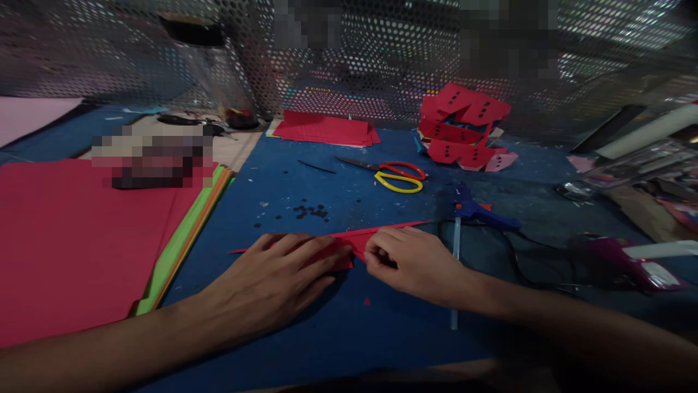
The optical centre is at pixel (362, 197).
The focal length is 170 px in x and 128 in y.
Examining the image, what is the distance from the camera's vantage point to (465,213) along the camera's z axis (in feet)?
0.945

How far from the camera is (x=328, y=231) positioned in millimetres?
253

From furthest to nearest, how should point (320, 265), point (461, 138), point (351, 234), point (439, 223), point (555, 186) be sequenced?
point (555, 186)
point (461, 138)
point (439, 223)
point (351, 234)
point (320, 265)

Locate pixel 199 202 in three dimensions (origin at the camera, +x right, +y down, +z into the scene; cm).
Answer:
(-24.2, 1.0, 25.4)

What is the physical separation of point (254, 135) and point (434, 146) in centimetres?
40.3

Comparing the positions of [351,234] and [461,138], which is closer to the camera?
[351,234]

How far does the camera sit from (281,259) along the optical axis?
0.173 meters

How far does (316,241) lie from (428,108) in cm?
42.2

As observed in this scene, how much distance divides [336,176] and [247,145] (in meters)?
0.216

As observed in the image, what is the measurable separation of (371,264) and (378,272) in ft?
0.046

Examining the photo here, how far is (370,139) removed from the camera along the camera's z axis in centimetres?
43.5

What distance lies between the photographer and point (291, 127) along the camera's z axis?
415 millimetres

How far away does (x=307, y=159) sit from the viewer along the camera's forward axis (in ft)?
1.158

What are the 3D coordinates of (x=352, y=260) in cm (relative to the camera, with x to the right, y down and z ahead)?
(-1.3, 11.2, 22.9)

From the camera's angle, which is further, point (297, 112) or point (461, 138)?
point (297, 112)

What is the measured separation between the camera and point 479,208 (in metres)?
0.299

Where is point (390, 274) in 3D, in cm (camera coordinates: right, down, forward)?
(3.1, 11.3, 19.0)

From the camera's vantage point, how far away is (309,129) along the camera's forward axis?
0.419m

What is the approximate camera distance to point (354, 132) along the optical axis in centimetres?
43.6

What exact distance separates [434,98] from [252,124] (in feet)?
1.354

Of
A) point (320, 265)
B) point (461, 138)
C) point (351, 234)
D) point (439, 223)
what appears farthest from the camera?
point (461, 138)

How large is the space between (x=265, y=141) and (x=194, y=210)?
233mm

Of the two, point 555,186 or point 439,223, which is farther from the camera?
point 555,186
